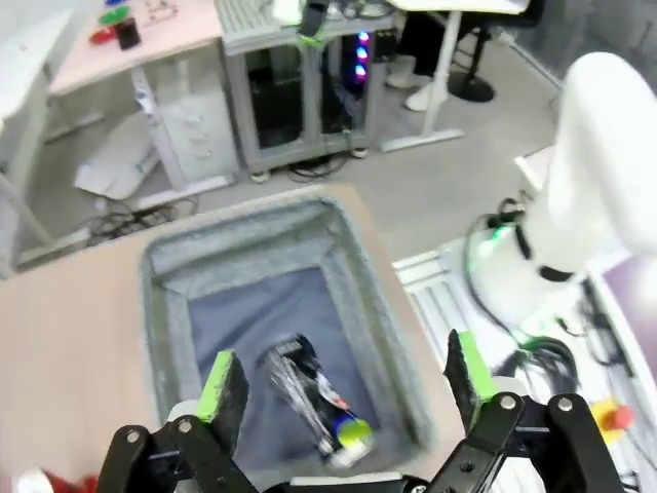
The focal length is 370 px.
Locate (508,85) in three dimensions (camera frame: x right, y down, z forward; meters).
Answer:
(1.255, -1.159, 2.210)

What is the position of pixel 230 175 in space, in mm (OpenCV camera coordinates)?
(-448, -351, 1637)

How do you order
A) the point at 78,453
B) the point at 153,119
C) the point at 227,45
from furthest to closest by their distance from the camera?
1. the point at 153,119
2. the point at 227,45
3. the point at 78,453

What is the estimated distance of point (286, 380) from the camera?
1.032 ft

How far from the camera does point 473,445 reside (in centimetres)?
7.8

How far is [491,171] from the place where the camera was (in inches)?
67.95

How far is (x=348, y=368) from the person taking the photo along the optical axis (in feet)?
1.220

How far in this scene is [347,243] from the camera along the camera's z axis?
398 mm

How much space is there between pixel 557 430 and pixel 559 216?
359mm

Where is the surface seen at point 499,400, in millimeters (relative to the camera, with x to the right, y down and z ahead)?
(48, 42, 92)

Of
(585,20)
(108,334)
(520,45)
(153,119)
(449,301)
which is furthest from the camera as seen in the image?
(520,45)

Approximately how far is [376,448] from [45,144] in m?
2.583

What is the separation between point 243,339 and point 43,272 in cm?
32.2

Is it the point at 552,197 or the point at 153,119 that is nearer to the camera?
the point at 552,197

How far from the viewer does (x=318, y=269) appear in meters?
0.430

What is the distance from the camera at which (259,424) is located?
1.100ft

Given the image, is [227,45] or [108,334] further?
[227,45]

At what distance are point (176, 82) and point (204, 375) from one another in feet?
4.659

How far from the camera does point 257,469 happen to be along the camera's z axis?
309 millimetres

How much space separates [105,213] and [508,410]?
184.2cm

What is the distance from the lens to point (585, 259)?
1.239ft

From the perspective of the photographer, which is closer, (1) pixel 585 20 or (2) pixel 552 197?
(2) pixel 552 197

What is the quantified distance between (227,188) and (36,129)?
5.058ft
